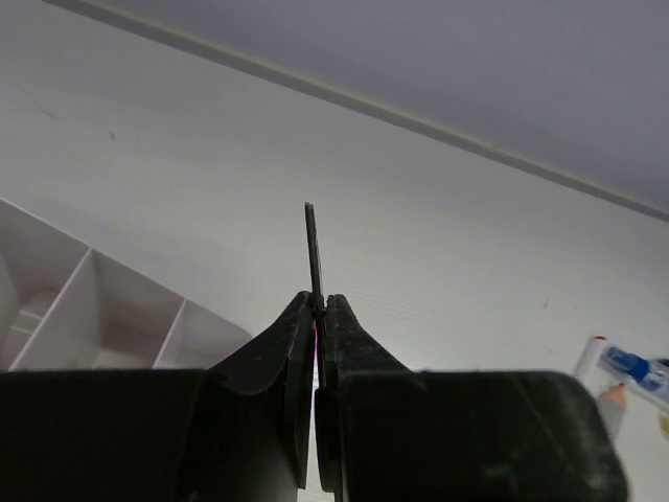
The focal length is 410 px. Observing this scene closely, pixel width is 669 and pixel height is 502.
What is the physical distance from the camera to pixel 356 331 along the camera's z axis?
10.5 cm

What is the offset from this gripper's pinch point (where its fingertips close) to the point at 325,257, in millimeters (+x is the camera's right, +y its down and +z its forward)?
(-5, -15, 224)

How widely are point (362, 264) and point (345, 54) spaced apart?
9.71 inches

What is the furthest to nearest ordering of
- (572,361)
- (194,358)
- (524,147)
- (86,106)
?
(524,147) → (572,361) → (86,106) → (194,358)

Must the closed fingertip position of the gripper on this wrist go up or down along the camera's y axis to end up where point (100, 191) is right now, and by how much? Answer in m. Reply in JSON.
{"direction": "up", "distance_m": 0.069}

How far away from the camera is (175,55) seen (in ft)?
1.389

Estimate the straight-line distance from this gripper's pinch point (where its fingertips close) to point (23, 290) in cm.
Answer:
19.8

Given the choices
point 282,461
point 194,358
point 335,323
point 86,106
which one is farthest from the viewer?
point 86,106

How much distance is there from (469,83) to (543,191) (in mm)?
172

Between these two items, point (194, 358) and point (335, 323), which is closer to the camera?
point (335, 323)

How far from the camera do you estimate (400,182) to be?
44.9 cm

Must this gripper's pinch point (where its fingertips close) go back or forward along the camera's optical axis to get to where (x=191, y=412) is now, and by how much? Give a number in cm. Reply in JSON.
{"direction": "back", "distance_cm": 11.2}

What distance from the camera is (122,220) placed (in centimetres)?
32.4

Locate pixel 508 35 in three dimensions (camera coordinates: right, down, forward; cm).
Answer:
(17.8, -23.1, 42.2)

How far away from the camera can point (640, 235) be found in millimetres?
560

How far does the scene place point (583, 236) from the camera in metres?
0.517

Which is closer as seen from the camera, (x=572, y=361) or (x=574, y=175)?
(x=572, y=361)

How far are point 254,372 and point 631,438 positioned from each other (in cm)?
47.2

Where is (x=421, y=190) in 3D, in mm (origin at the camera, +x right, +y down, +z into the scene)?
(94, -73, 455)

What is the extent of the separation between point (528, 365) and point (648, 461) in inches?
5.84

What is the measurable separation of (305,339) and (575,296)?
455 mm

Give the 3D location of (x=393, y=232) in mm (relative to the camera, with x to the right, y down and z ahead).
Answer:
(56, -24, 413)

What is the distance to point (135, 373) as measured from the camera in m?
0.035

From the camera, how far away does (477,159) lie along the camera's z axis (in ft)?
1.688

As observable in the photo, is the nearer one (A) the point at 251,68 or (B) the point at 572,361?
(B) the point at 572,361

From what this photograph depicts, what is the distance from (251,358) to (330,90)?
1.499 feet

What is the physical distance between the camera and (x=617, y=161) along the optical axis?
55.3cm
